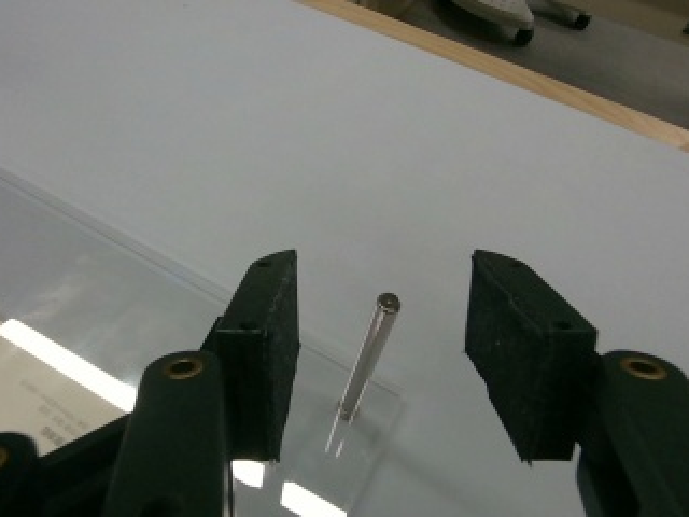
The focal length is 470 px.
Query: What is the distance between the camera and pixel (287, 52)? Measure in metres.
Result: About 0.298 metres.
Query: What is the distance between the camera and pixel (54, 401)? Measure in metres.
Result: About 0.151 metres.
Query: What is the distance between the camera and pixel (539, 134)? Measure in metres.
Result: About 0.279 metres.
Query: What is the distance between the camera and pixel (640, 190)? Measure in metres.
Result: About 0.259 metres.
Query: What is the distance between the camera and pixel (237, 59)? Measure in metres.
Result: About 0.286 metres.
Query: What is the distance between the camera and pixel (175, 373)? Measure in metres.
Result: About 0.069 metres.
